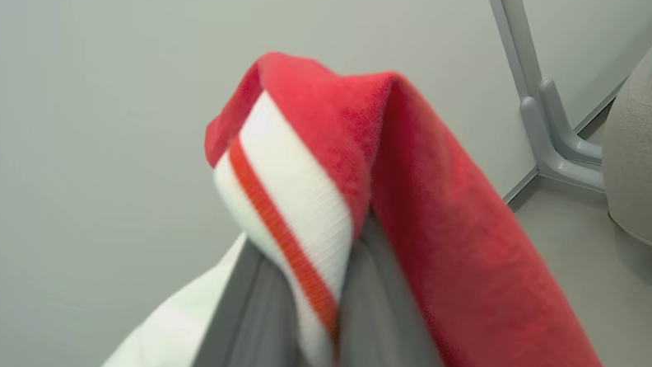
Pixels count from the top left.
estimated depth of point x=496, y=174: 777 mm.
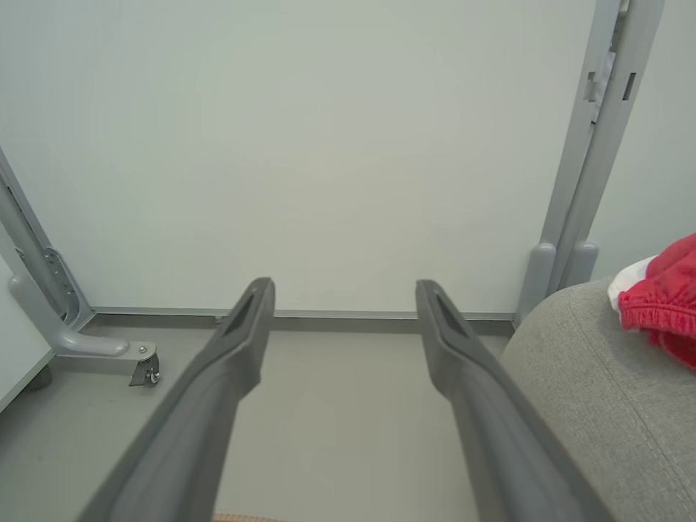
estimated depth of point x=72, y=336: 617 mm.
